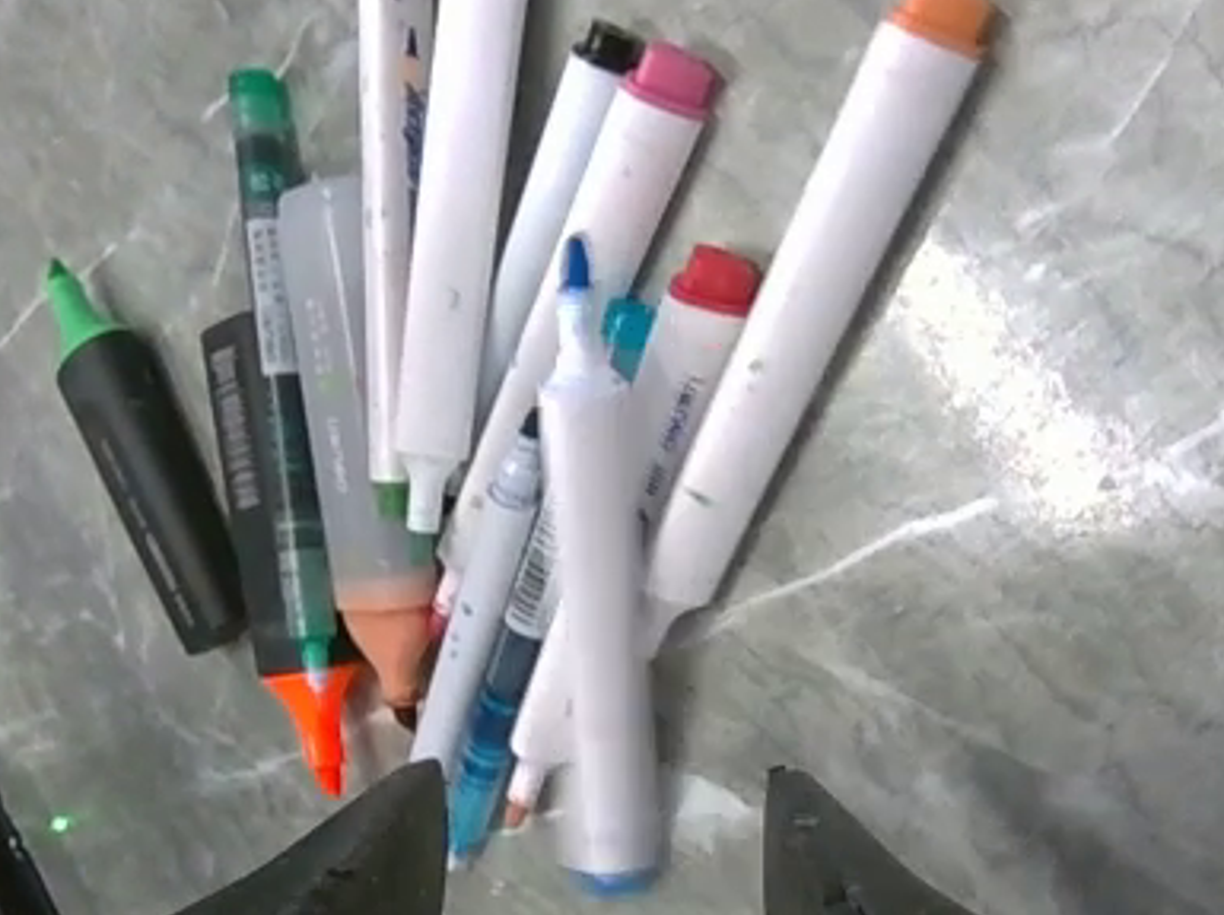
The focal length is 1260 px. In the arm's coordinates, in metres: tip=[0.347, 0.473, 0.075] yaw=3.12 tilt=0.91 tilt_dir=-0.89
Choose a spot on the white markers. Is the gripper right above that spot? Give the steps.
White markers: pixel (821, 300)
Where the gripper would land: (843, 701)
Offset right in the picture: about 0.001 m
Offset up in the picture: about 0.058 m
Picture right, in the arm's axes = (cos(yaw), sin(yaw)) = (cos(3.12), sin(3.12)) = (-1.000, 0.022)
Picture up, in the arm's axes = (-sin(yaw), cos(yaw)) = (-0.022, -1.000)
Move = offset right * picture right + offset up * picture up = 0.001 * (-1.000, 0.022) + 0.058 * (-0.022, -1.000) = (-0.002, -0.058) m
New position = tip + move = (0.347, 0.473) + (-0.002, -0.058) = (0.345, 0.415) m
Length of the move = sqrt((-0.002)^2 + (-0.058)^2) = 0.058 m
Lined up (within 0.02 m)? 0.058 >= 0.02, so no
